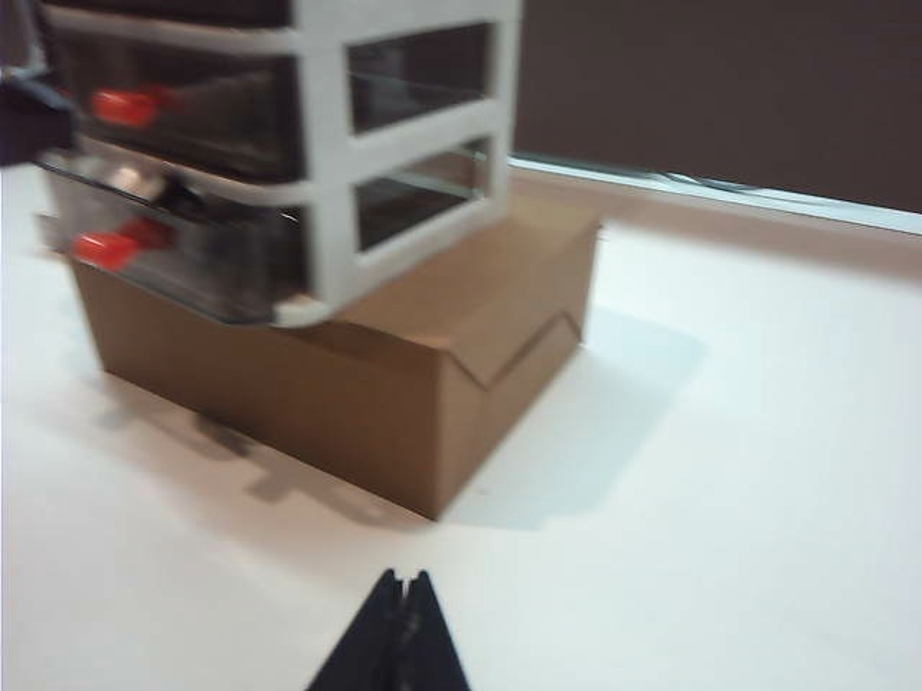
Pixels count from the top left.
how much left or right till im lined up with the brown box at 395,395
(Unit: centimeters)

About 2.4 centimeters left, I think.

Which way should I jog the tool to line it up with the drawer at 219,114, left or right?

Left, I think.

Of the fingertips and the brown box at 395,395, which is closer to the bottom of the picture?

The fingertips are nearer the bottom of the picture than the brown box at 395,395.

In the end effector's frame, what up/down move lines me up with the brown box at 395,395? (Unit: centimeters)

You'd move 7.5 centimeters down.

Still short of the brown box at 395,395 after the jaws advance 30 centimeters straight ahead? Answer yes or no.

no

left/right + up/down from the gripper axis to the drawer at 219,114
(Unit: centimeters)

You'd move 8.0 centimeters left and 3.1 centimeters up.

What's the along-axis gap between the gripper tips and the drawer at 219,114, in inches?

Looks like 6.7 inches.

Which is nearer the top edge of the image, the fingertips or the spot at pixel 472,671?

The fingertips are nearer the top of the image than the spot at pixel 472,671.

